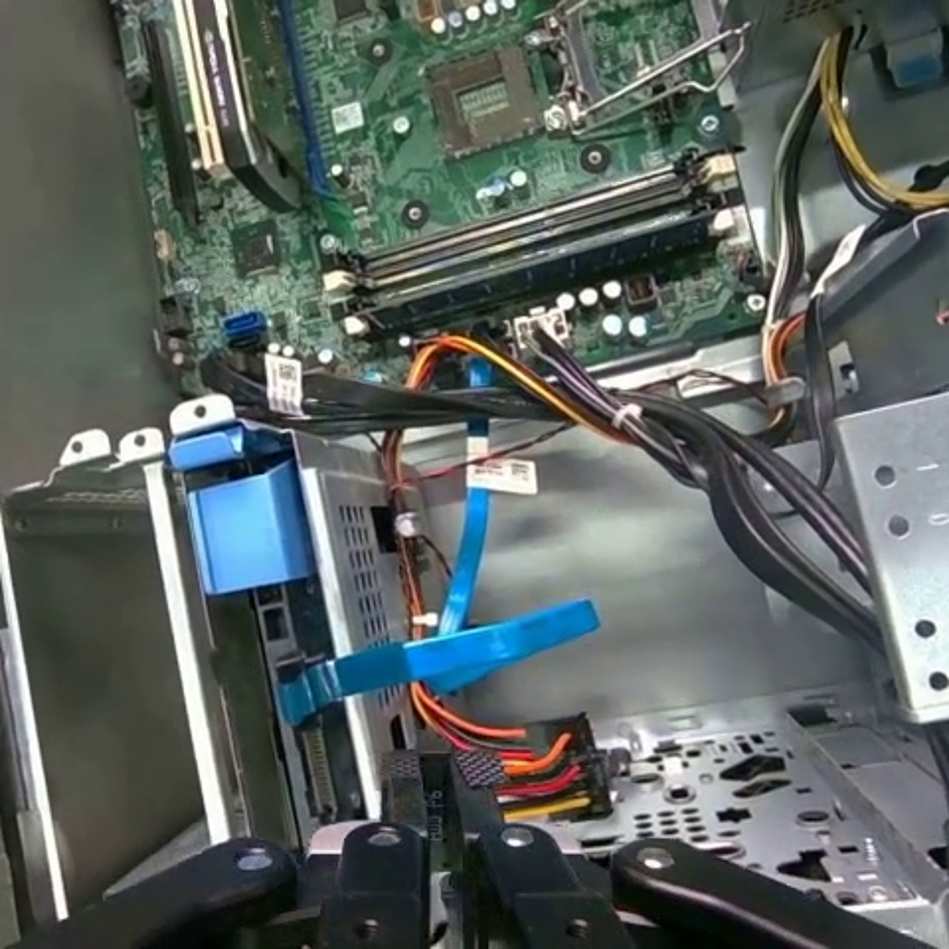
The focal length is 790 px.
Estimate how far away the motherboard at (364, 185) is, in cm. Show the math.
True size ≈ 25.2 cm
Endpoints: (148, 196), (734, 167)
Apparent size = √((734 - 148)² + (196 - 167)²) = 587 px
Depth = focal length × true size / apparent size = 790 × 25.2 / 587 = 33.9 cm
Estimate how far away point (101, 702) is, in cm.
25.0
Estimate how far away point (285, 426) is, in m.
0.28
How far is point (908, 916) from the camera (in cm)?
14.3
